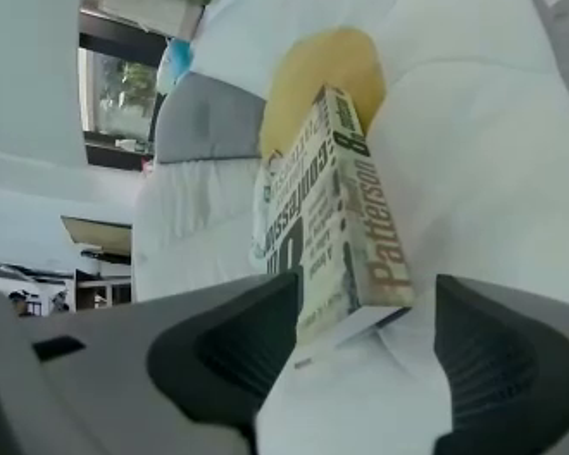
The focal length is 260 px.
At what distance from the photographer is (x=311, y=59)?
1.108ft

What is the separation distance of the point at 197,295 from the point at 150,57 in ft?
3.907

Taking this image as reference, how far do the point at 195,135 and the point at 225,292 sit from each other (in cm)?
62.1

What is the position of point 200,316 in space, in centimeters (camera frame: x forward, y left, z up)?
(6.5, 2.0, -2.1)

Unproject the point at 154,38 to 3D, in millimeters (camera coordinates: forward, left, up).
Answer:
(880, 583, 701)

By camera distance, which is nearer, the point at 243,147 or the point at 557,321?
the point at 557,321

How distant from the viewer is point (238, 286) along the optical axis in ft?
0.278

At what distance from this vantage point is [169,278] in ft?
1.848

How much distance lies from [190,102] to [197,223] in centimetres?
30.4

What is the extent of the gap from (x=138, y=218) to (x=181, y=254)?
0.515 feet

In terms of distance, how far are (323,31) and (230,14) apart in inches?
12.29

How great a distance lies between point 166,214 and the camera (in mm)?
596

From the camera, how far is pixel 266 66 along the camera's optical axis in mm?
492

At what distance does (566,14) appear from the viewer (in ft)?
0.475

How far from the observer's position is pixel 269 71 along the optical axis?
495mm

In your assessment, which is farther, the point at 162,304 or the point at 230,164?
the point at 230,164

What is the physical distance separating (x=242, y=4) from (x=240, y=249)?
523 millimetres

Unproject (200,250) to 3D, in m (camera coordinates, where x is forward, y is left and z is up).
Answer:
(0.555, 0.167, -0.049)

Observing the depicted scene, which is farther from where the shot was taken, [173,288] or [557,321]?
[173,288]

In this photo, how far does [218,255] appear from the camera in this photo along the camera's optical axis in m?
0.540

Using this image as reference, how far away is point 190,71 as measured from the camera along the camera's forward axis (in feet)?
2.156
